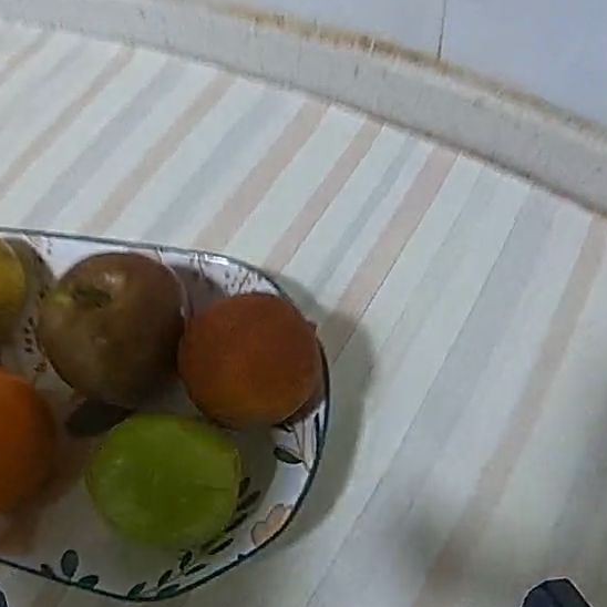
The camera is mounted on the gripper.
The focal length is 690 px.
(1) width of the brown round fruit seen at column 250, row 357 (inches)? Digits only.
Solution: 2.1
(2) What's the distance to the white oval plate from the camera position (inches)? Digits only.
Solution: 10.8
